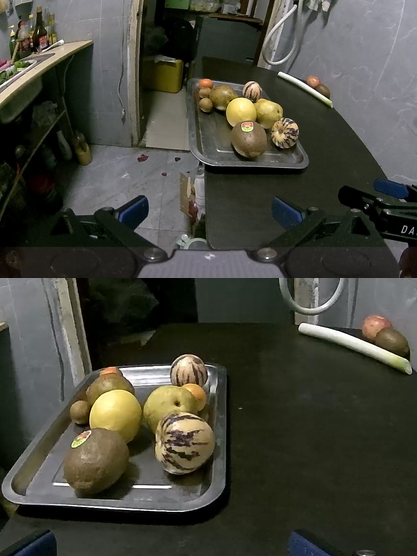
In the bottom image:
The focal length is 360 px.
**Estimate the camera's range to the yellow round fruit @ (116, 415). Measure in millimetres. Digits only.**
353

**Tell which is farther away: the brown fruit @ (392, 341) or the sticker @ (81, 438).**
brown fruit

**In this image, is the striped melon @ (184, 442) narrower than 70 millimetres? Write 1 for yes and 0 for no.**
1

